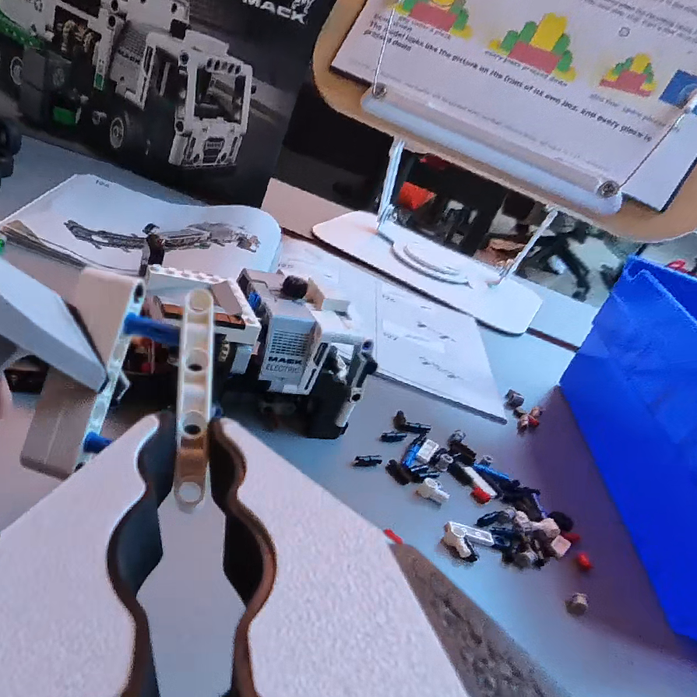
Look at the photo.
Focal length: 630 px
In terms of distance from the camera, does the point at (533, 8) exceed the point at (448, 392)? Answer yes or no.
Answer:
Yes.
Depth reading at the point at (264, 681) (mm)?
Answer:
Around 67 mm.
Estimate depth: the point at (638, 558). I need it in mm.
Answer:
Around 387 mm.
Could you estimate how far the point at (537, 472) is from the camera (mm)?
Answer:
Around 430 mm.
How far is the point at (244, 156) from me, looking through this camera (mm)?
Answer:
Around 641 mm.
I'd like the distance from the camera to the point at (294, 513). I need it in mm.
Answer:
Around 99 mm.
